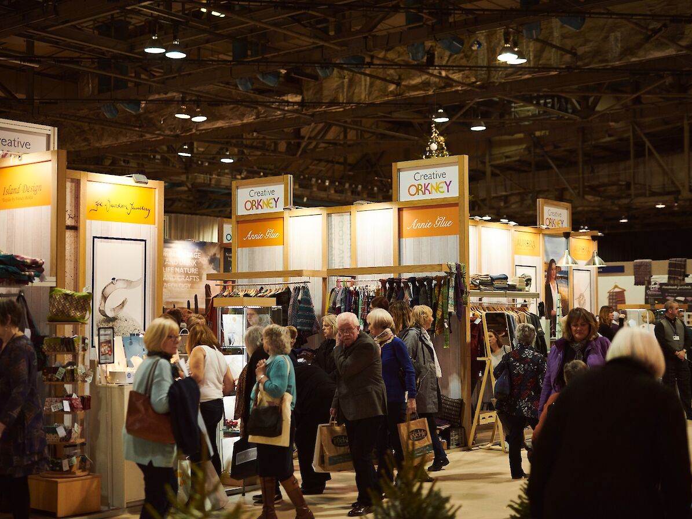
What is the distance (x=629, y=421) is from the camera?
2.86 meters

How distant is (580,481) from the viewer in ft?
9.38

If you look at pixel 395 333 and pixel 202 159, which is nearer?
pixel 395 333

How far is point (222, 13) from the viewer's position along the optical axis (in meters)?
9.94

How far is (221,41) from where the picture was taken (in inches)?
519

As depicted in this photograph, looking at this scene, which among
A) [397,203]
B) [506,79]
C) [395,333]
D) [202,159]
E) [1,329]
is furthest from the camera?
[202,159]

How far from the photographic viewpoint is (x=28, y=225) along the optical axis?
6822 millimetres

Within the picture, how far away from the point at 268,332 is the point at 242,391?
1.10m

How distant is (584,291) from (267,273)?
6.87m

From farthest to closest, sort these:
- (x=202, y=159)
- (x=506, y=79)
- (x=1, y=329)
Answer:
(x=202, y=159) → (x=506, y=79) → (x=1, y=329)

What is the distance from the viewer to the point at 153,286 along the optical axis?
831 cm

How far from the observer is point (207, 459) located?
146 inches

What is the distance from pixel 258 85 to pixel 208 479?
9.36 m

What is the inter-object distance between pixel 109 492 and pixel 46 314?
144 cm

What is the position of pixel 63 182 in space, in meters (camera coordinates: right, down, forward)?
(-2.12, -0.58, 6.61)

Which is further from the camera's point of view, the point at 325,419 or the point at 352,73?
the point at 352,73

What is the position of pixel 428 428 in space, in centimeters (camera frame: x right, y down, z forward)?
(74, 151, 782)

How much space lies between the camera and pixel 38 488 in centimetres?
621

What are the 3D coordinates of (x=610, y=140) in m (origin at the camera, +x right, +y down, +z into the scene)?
(5.64, -2.54, 18.66)

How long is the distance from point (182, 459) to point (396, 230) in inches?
252

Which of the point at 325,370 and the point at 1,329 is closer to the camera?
the point at 1,329

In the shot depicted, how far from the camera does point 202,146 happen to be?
1854cm

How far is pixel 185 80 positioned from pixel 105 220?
5004 millimetres
